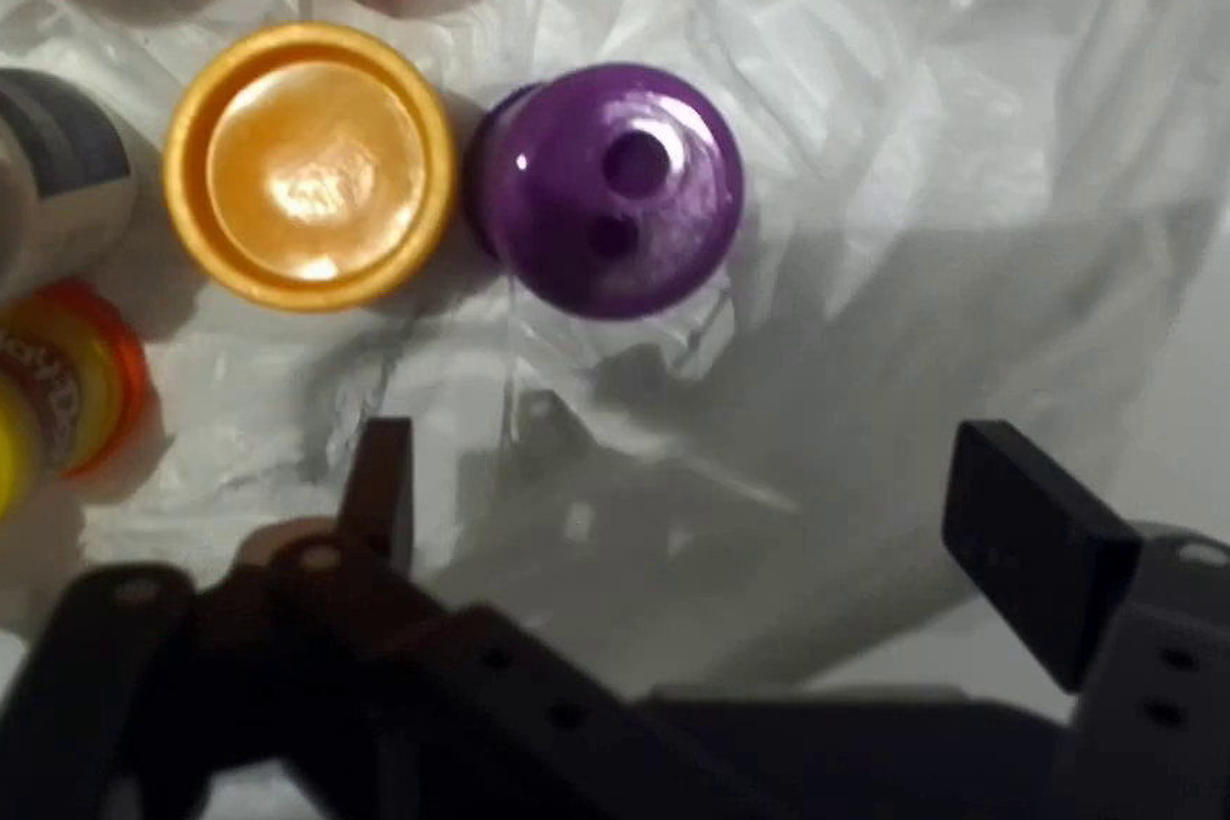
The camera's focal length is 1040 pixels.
**How far apart, point to point, are the purple cup @ <602, 158> and the orange cup @ <311, 136>?
A. 7 mm B. 26 mm C. 13 mm D. 50 mm**
D

**Width across the orange cup @ <311, 136>, please.
A. 10 mm B. 5 mm C. 50 mm D. 23 mm**
C

**Set the gripper width for the purple cup @ <602, 158>: how wide is it?
A. 99 mm B. 47 mm**
B

